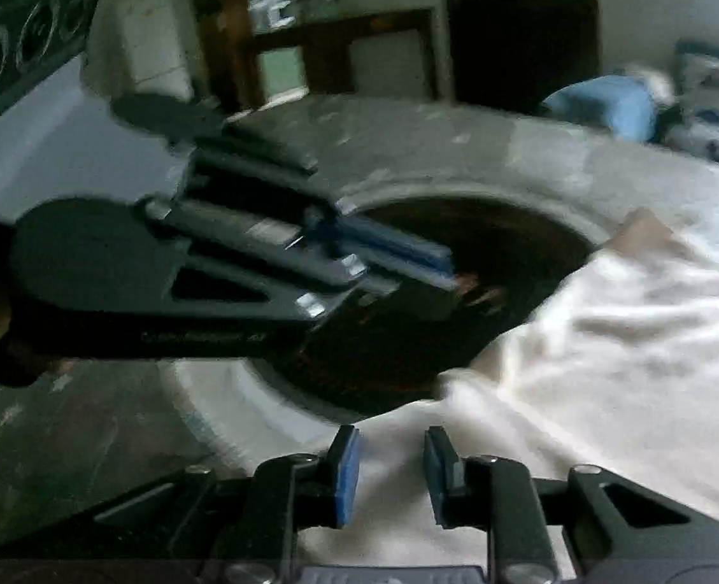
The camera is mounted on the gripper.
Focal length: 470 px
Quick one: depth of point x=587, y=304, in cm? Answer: The depth of point x=587, y=304 is 23.8 centimetres.
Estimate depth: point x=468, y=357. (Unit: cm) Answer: From the viewpoint of this photo, point x=468, y=357 is 23.0 centimetres away.
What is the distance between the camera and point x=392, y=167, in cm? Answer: Point x=392, y=167 is at a depth of 45.7 centimetres.
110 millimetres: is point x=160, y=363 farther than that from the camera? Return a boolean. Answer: true
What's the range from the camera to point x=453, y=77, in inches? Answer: Point x=453, y=77 has a depth from the camera of 91.8 inches.
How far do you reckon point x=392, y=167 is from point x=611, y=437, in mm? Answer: The distance of point x=392, y=167 from point x=611, y=437 is about 349 millimetres.
